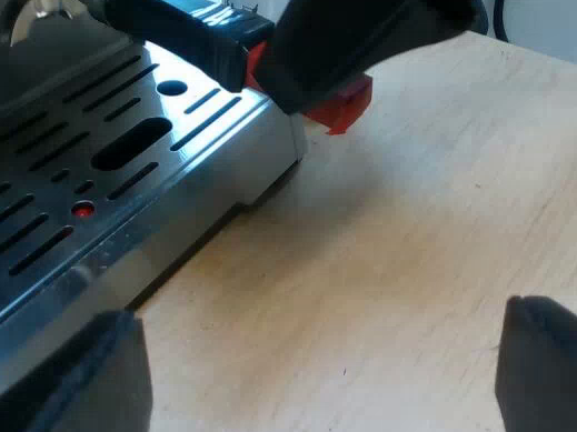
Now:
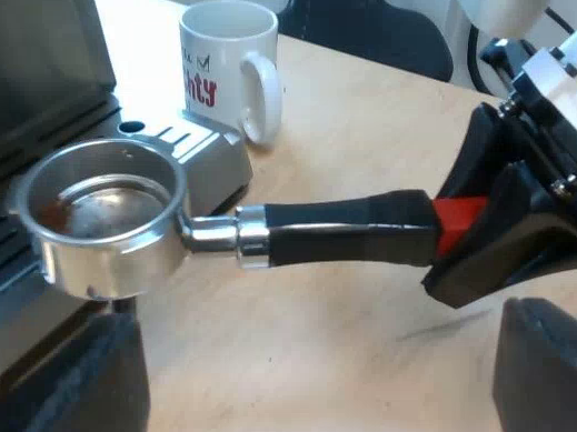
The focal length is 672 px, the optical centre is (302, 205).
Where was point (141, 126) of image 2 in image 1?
[183, 87]
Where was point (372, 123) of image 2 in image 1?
[433, 87]
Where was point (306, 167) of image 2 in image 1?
[363, 137]
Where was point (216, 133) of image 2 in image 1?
[270, 98]
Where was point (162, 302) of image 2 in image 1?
[214, 298]
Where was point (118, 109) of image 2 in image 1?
[154, 66]
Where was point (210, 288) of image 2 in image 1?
[268, 281]
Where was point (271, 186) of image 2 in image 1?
[326, 158]
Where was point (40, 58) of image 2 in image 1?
hidden
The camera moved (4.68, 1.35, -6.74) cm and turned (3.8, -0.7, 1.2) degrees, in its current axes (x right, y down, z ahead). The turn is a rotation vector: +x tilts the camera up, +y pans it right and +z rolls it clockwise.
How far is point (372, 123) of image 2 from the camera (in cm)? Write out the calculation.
Same point in image 1: (433, 87)
Lens distortion: small
With the camera's turn undone = (433, 87) rotated by (-3.8, 0.7, -1.2) degrees = (438, 129)
Disparity in x = 438 − 372 = 66 px
Pixels from centre = 438 − 302 = 136 px
Depth = (focal length × move right − pixels from centre × move ahead) / disparity = (672 × 4.68 − 136 × (-6.74)) / 66 = (3144.96 − (-916.64)) / 66 = 4061.6 / 66 = 61.5 cm
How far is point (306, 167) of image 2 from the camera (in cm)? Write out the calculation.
Same point in image 1: (363, 137)
Lens distortion: small
With the camera's turn undone = (363, 137) rotated by (-3.8, 0.7, -1.2) degrees = (370, 180)
Disparity in x = 370 − 306 = 64 px
Pixels from centre = 370 − 302 = 68 px
Depth = (focal length × move right − pixels from centre × move ahead) / disparity = (672 × 4.68 − 68 × (-6.74)) / 64 = (3144.96 − (-458.32)) / 64 = 3603.28 / 64 = 56.3 cm
